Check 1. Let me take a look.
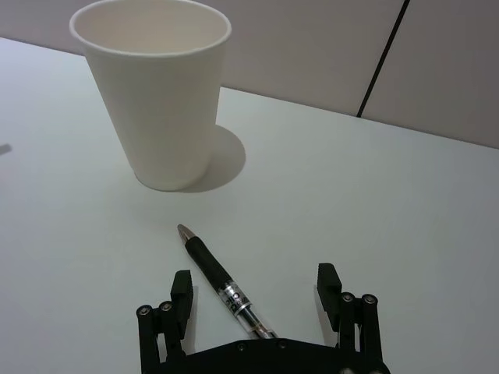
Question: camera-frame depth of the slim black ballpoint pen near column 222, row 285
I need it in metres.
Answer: 0.187 m

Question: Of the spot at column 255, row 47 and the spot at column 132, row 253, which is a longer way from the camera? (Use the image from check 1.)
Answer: the spot at column 255, row 47

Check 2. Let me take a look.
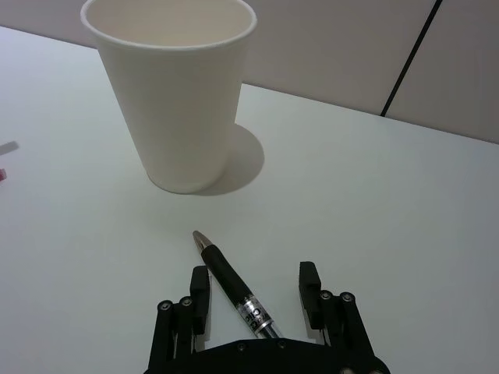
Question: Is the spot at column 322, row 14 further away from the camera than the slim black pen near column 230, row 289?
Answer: yes

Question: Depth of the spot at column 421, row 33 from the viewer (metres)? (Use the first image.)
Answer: 0.269 m

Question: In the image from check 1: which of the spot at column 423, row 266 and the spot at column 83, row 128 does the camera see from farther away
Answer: the spot at column 83, row 128

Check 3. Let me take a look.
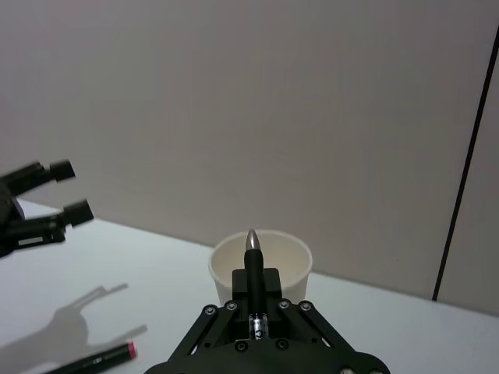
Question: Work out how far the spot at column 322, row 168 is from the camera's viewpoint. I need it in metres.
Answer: 0.362 m

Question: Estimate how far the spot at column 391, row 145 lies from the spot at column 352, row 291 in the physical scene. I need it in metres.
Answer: 0.189 m

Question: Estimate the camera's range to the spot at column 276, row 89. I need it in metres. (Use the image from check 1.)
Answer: 0.346 m

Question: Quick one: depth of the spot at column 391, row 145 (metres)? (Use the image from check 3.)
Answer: 0.318 m

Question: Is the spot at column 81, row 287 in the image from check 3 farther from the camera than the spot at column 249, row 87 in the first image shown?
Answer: yes

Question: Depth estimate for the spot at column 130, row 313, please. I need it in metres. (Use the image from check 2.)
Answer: 0.184 m

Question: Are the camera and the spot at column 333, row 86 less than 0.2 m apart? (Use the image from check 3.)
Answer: no

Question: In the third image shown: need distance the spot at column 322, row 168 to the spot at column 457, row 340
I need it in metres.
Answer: 0.225 m

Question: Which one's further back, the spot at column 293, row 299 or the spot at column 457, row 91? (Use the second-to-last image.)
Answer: the spot at column 457, row 91

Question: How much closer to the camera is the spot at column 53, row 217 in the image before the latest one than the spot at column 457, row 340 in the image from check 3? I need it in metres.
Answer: 0.091 m

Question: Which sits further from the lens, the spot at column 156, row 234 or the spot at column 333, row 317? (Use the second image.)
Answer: the spot at column 156, row 234

